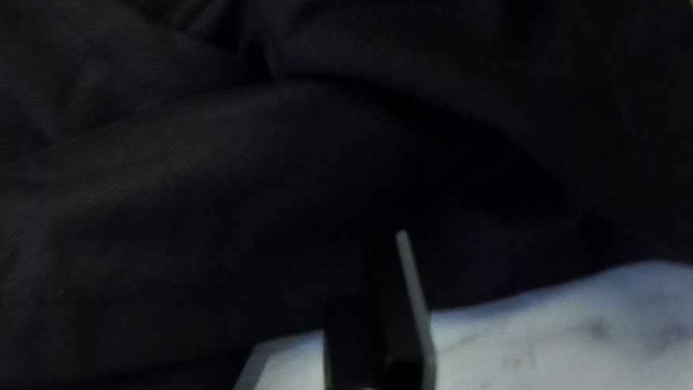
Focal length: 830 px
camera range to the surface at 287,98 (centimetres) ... 18.2
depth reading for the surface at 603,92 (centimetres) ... 18.7
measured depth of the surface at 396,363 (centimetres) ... 11.0
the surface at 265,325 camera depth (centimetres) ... 20.1
